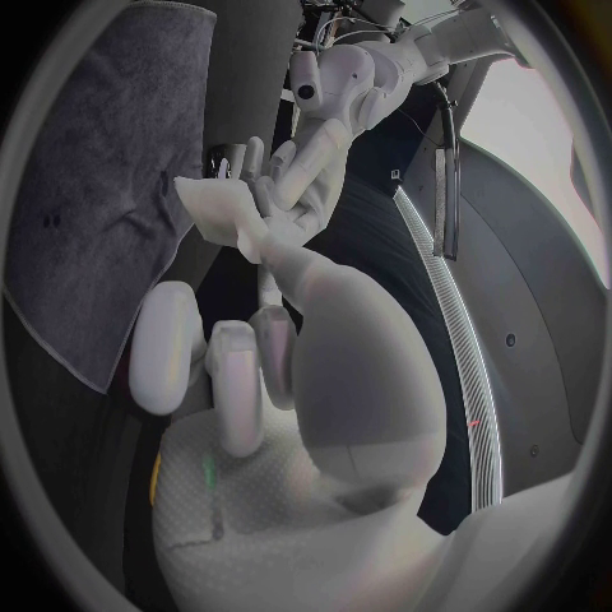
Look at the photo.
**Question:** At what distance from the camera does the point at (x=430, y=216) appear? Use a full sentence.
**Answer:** The point at (x=430, y=216) has a depth from the camera of 4.8 ft.

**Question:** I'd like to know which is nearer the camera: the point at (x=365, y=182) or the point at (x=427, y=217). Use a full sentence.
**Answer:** Of the point at (x=427, y=217) and the point at (x=365, y=182), the one nearer the lens is the point at (x=427, y=217).

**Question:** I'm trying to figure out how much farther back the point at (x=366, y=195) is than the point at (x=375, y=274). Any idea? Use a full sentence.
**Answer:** Compared with the point at (x=375, y=274), the point at (x=366, y=195) is farther from the lens by 2.3 ft.

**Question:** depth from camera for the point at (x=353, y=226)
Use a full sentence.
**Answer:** From where the picture was taken, the point at (x=353, y=226) is about 4.4 ft away.

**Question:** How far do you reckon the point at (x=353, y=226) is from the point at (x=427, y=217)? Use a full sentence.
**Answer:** Taking depth into account, the point at (x=353, y=226) and the point at (x=427, y=217) are 3.3 ft apart.

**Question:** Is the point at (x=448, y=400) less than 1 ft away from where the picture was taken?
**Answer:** Nope.

